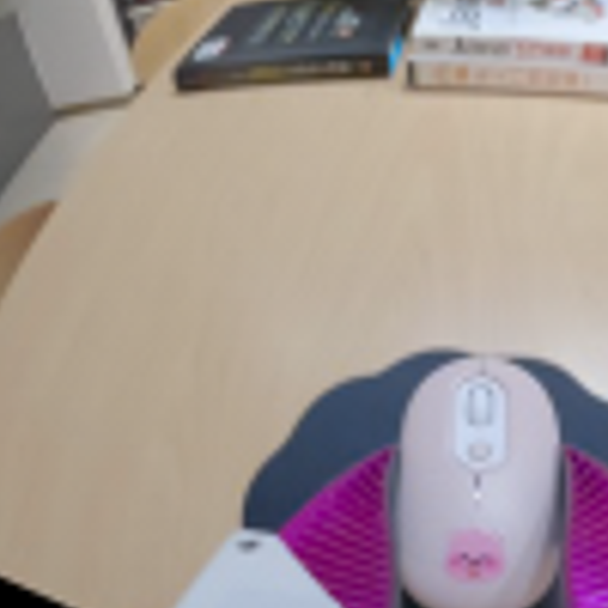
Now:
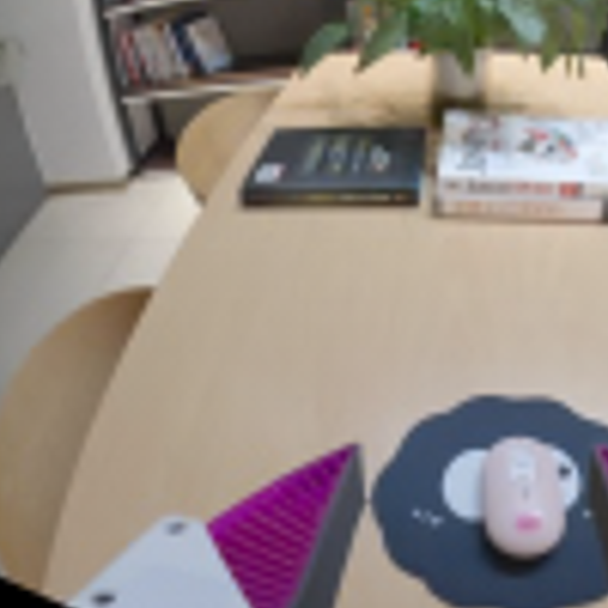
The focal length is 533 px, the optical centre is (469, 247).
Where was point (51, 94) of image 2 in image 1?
[54, 15]
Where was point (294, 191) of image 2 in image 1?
[236, 67]
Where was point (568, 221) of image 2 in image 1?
[592, 97]
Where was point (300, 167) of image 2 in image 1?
[249, 38]
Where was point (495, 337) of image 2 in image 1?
[470, 255]
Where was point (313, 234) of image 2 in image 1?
[249, 116]
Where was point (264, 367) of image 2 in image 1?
[147, 295]
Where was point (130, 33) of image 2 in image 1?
out of view
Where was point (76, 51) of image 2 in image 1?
out of view
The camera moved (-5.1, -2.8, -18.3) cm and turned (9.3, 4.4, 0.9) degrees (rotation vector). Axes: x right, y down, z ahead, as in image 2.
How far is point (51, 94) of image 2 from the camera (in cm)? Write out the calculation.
In image 1: (54, 15)
Lens distortion: too large to triangulate
Depth by eye: about 179.7 cm
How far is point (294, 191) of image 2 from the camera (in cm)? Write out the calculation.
In image 1: (236, 67)
Lens distortion: too large to triangulate
Depth by eye: about 67.4 cm
